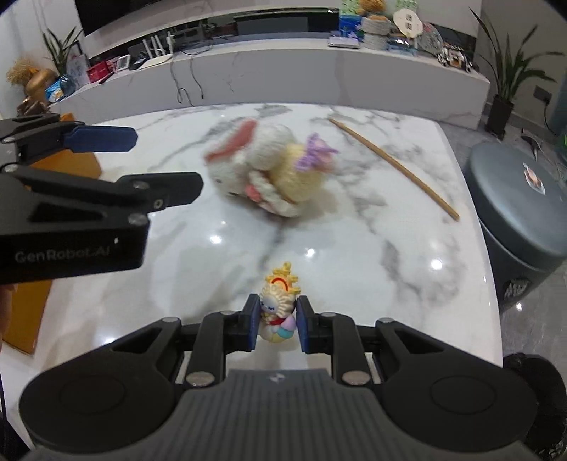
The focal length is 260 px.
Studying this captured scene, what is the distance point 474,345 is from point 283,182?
206mm

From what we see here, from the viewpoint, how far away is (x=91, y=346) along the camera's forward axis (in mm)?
182

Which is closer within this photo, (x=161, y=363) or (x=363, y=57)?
(x=161, y=363)

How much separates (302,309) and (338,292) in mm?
91

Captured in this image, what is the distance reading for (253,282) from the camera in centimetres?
21.2

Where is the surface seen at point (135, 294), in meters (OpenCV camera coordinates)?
(-0.131, 0.050, 0.212)

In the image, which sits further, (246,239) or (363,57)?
(363,57)

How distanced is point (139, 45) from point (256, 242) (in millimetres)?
1794

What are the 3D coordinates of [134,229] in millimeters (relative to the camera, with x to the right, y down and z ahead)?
(-56, -4, 92)

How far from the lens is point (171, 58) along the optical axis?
1.132m

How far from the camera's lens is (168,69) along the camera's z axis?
112.2cm

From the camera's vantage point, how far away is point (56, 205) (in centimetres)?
6.7

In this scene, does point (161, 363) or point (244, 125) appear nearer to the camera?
point (161, 363)

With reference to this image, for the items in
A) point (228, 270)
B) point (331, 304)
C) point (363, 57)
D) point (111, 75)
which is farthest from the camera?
point (111, 75)

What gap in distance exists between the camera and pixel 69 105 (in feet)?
4.362

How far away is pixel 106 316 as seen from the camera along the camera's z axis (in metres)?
0.200

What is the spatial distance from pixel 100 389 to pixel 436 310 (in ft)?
0.712

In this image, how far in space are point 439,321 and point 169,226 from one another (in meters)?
0.263

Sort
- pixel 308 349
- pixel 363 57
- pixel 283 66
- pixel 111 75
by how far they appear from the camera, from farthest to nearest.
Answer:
pixel 111 75, pixel 283 66, pixel 363 57, pixel 308 349

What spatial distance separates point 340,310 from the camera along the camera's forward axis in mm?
191

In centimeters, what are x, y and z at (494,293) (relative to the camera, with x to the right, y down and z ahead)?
(19.6, 4.9, 18.0)

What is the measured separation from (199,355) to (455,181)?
0.320 m

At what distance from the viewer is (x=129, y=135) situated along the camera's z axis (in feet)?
0.515
